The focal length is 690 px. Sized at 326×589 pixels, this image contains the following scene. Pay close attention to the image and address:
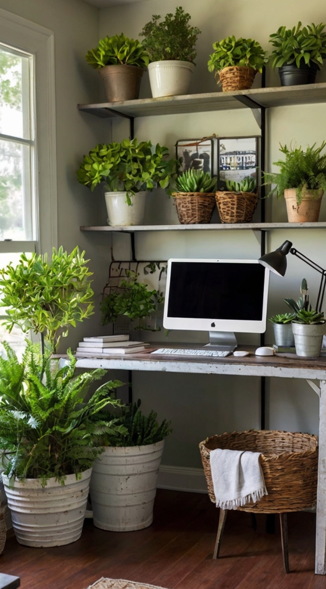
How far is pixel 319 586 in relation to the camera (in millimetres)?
2645

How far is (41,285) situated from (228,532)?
144cm

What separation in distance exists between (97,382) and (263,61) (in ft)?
6.20

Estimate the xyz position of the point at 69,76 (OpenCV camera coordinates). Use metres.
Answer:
(-0.49, -1.13, 3.61)

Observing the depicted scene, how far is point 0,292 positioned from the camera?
3.09 metres

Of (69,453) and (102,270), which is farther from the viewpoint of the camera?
(102,270)

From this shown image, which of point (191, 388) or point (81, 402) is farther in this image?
point (191, 388)

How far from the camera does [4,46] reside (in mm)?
3172

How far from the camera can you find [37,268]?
3.09m

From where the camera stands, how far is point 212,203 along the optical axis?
11.5 feet

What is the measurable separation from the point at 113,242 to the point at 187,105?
0.88 metres

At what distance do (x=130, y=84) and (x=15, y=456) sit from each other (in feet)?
6.39

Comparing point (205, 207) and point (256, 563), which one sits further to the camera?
point (205, 207)

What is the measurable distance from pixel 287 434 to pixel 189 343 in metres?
0.77

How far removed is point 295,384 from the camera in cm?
360

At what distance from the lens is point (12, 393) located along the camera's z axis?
2.96 meters

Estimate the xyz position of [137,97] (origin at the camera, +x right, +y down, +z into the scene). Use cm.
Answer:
(-13, -103, 366)

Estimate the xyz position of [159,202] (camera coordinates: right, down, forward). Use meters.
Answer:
(-0.02, -0.51, 3.86)

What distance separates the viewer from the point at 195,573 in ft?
9.04

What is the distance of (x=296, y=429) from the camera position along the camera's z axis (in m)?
3.61

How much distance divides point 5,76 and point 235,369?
5.54 ft
